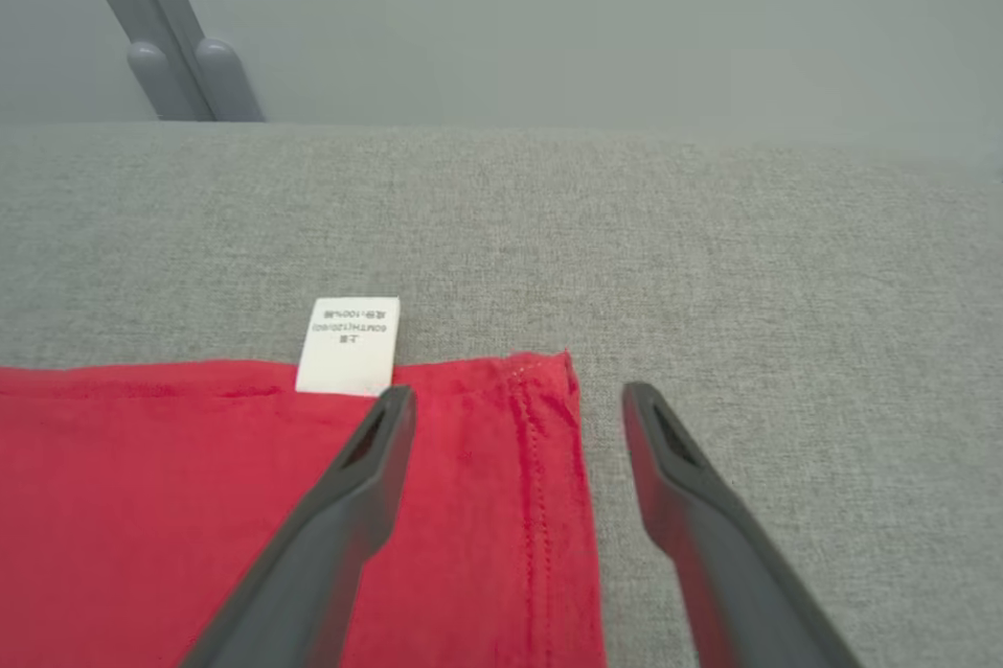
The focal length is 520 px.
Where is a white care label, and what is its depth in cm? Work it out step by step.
Position in the image: (348, 344)
Endpoints: (343, 394), (353, 297)
Span in pixels = √((353 - 343)² + (394 - 297)²) = 98 px
Real span ≈ 3.0 cm
Depth = focal length × real span / span in pixels = 520 × 3.0 / 98 = 15.9 cm
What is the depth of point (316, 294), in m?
0.175
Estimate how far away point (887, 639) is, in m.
0.131
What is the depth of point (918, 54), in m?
0.489
